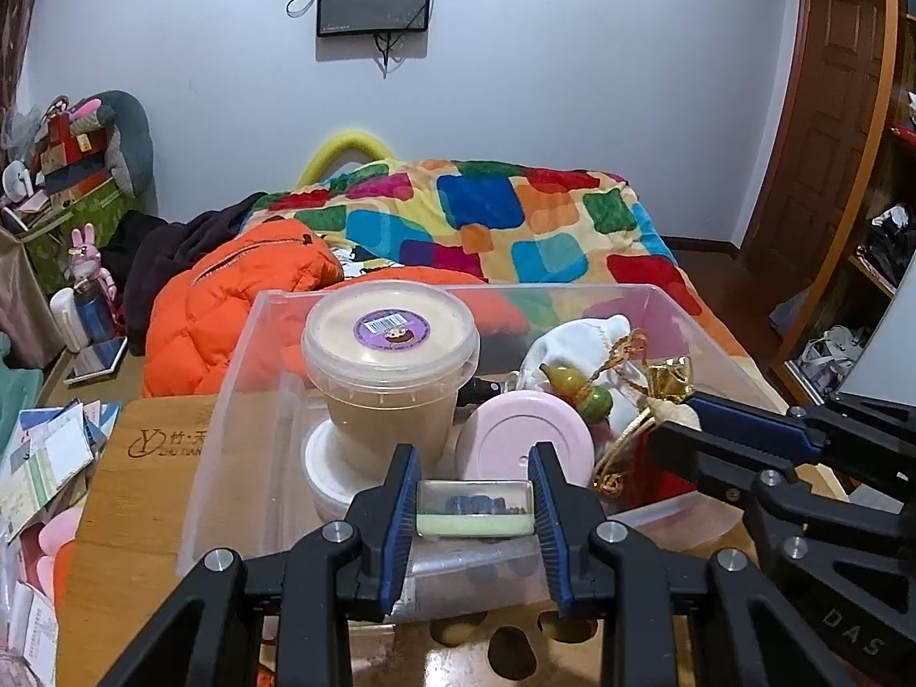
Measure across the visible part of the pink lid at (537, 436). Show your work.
Real size ≈ 5.8 cm
Opposite edges: (460, 433), (591, 439)
Size in the image = √((591 − 460)² + (439 − 433)²) = 131 px
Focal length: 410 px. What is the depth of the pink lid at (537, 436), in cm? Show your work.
Depth = focal length × real size / size in the image = 410 × 5.8 / 131 = 18.2 cm
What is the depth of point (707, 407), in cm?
13.5
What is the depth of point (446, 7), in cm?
109.5
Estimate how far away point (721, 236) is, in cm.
211.7
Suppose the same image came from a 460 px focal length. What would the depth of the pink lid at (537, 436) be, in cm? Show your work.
Depth = focal length × real size / size in the image = 460 × 5.8 / 131 = 20.4 cm
